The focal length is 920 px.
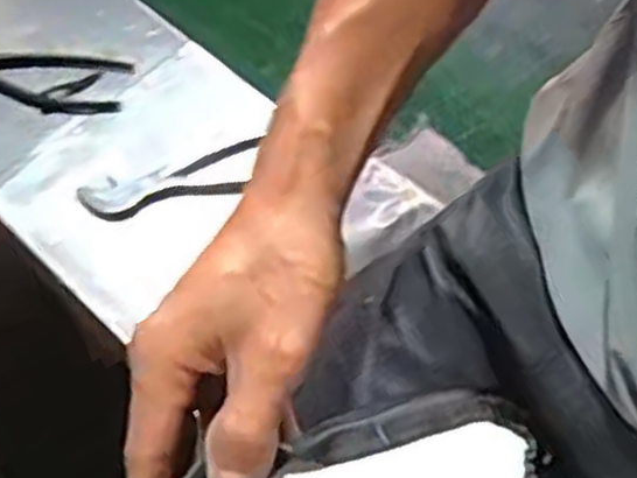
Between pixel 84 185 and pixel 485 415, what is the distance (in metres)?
0.393

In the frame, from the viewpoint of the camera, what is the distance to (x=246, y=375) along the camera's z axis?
13.66 inches

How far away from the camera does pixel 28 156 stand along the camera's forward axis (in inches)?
28.50

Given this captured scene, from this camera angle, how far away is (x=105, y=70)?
762 millimetres

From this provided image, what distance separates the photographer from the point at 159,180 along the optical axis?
70.4 centimetres

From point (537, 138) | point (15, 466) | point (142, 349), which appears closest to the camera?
point (142, 349)

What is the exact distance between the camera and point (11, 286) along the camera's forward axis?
1.440 metres

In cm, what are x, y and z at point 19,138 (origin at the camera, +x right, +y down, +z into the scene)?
(-24.3, -8.2, 73.2)

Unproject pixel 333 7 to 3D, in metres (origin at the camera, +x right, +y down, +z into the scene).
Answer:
(0.006, -0.101, 0.398)

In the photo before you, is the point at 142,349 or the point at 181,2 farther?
the point at 181,2

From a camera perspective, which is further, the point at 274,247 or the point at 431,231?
the point at 431,231

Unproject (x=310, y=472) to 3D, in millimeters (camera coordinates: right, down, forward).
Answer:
(-3, 94, 376)

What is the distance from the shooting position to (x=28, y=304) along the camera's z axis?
4.757 feet

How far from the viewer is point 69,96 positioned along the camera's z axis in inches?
29.53

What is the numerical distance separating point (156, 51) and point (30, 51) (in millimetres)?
111

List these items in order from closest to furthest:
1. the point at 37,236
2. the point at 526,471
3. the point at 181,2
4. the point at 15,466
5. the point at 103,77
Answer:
the point at 526,471 < the point at 37,236 < the point at 103,77 < the point at 181,2 < the point at 15,466

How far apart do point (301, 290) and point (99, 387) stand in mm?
1171

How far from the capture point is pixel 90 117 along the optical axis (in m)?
0.745

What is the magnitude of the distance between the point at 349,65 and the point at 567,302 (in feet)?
0.454

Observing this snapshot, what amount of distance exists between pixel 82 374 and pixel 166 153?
0.836 m

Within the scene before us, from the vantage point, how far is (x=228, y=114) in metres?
0.736

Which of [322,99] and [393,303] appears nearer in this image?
[322,99]

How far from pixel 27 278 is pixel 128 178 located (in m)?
0.829
